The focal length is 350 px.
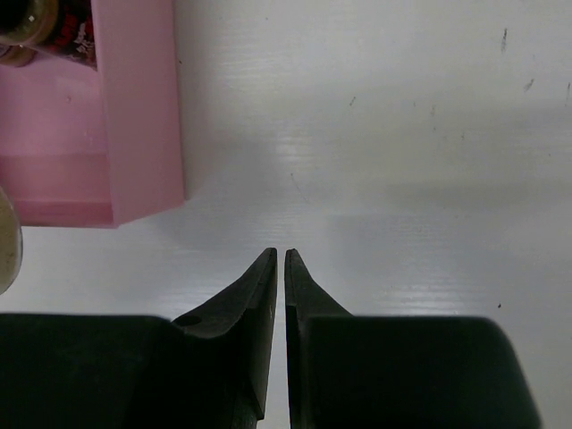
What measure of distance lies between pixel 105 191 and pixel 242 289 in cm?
19.3

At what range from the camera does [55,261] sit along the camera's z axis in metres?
0.27

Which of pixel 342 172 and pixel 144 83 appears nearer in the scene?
pixel 144 83

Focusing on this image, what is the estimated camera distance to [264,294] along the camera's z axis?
0.310 ft

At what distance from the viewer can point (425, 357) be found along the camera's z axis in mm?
31

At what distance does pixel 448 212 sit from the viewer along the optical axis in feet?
0.69

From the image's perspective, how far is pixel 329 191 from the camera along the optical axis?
0.724 feet

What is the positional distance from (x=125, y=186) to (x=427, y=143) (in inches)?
6.62

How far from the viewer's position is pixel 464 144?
0.663ft

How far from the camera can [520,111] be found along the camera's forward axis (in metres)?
0.19

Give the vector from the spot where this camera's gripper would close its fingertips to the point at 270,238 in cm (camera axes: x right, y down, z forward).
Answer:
(-1.0, -0.2, 8.3)

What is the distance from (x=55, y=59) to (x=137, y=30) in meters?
0.10

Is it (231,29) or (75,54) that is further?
(231,29)

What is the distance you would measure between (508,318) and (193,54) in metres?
0.26

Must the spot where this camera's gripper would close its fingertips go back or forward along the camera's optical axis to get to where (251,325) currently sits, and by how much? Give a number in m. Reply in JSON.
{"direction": "back", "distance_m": 0.079}

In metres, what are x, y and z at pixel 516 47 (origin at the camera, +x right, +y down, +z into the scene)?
(0.122, -0.090, 0.190)

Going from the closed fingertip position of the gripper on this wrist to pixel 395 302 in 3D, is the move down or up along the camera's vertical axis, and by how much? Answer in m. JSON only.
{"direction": "down", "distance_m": 0.039}

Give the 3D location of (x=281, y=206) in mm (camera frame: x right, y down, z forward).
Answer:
(-8, -4, 228)

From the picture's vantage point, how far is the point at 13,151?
254mm

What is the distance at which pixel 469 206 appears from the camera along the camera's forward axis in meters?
0.21

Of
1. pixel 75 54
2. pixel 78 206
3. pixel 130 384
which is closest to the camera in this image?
pixel 130 384

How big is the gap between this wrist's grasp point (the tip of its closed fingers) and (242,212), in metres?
0.09

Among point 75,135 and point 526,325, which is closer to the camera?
point 526,325

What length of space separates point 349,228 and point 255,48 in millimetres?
126

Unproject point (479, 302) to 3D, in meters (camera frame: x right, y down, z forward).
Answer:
(0.114, 0.056, 0.215)

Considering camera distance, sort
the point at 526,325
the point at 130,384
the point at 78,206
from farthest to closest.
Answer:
the point at 78,206, the point at 526,325, the point at 130,384

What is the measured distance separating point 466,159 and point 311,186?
92 millimetres
